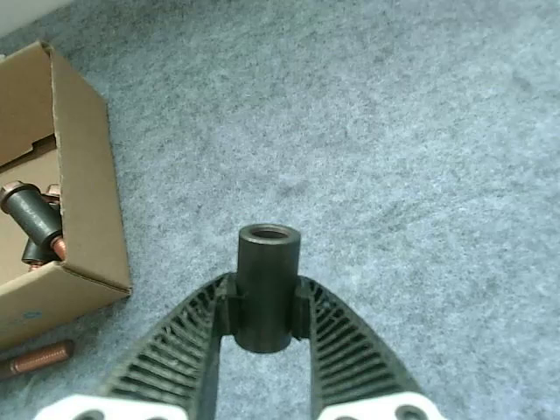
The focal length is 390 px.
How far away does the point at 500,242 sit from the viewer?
0.553 feet

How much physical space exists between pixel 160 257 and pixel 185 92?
4.45 inches

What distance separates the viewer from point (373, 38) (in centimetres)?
23.4

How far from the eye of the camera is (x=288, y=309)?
0.382 feet

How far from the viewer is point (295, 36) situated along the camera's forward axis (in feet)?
0.829

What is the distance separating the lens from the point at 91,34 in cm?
31.6

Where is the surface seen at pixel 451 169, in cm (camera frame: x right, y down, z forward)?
(7.7, -2.0, 18.8)

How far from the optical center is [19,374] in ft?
0.663

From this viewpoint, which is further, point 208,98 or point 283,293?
point 208,98

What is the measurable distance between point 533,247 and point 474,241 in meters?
0.022

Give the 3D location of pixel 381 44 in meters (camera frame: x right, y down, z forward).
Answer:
(0.054, -0.097, 0.231)

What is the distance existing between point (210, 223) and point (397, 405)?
155mm

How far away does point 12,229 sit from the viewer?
0.811 ft

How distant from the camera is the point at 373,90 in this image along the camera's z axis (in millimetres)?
219

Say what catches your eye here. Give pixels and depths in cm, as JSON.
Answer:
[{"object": "box", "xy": [84, 175], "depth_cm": 20.9}, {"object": "upright black sleeve", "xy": [269, 253], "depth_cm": 10.9}]

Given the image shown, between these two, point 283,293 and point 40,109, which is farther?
point 40,109

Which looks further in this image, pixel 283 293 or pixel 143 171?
pixel 143 171

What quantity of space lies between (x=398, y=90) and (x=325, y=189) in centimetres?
6.9
